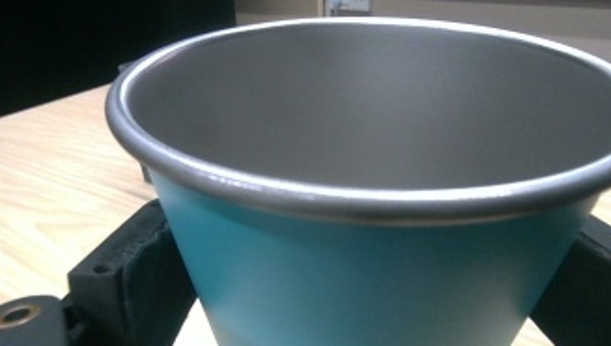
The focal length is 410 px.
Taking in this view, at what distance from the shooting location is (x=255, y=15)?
1894 millimetres

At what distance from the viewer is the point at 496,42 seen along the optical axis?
0.090 meters

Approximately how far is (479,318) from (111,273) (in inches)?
2.21

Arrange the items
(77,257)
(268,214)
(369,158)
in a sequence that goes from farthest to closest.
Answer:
(77,257) > (369,158) > (268,214)

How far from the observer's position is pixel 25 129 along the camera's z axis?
50.0cm

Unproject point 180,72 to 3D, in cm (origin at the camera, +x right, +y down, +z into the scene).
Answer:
(-2.6, -2.1, 8.6)

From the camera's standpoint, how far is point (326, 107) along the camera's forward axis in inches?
4.62

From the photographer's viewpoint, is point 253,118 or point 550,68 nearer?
point 550,68

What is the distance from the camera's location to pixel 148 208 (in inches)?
3.45

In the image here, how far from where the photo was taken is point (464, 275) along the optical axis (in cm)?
4.8

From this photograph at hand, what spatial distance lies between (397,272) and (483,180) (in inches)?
2.25

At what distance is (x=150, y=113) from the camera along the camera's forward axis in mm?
74

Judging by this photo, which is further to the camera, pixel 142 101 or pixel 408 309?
pixel 142 101

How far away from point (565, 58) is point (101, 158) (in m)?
0.438

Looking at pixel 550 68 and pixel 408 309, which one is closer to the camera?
pixel 408 309

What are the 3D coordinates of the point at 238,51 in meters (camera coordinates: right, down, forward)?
(-0.016, -0.029, 0.098)

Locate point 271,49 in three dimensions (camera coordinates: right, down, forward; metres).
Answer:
(-0.009, -0.031, 0.105)

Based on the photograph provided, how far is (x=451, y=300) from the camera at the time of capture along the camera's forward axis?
0.050 m

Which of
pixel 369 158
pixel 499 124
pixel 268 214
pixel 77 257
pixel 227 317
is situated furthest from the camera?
pixel 77 257

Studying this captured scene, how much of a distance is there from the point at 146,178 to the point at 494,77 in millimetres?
342

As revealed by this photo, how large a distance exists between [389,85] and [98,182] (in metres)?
0.347

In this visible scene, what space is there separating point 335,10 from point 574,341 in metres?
1.731

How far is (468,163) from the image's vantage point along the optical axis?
9.7 centimetres
